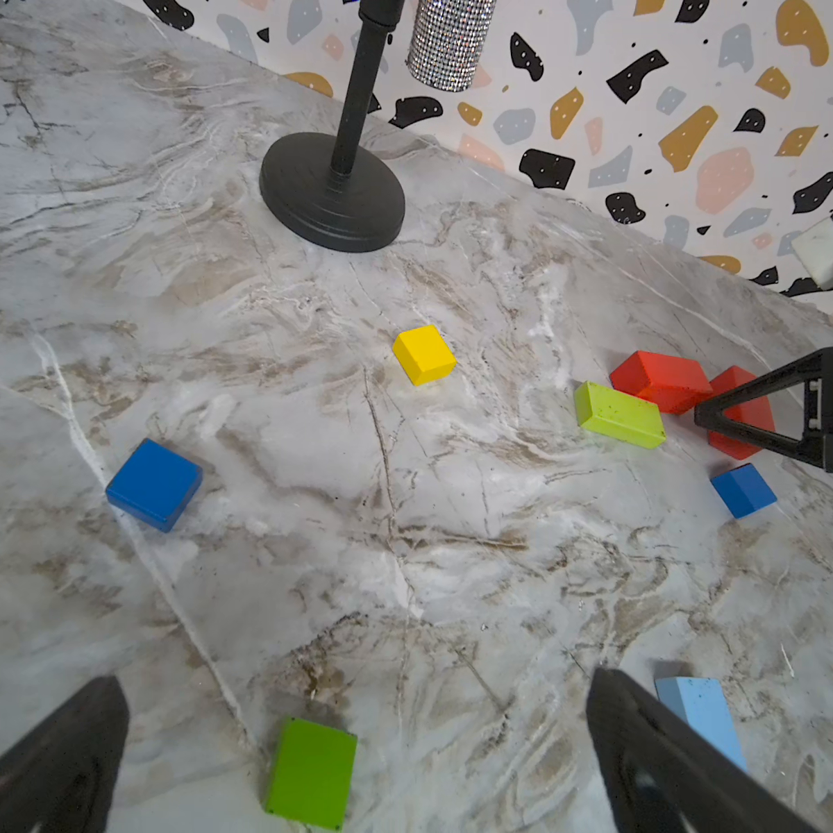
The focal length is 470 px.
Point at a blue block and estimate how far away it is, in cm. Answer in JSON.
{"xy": [153, 487], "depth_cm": 21.1}
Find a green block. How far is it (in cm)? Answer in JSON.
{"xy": [315, 753], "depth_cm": 18.2}
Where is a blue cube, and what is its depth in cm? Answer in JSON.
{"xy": [745, 493], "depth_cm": 32.7}
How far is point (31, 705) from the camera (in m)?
0.18
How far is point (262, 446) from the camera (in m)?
0.25
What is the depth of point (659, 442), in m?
0.33
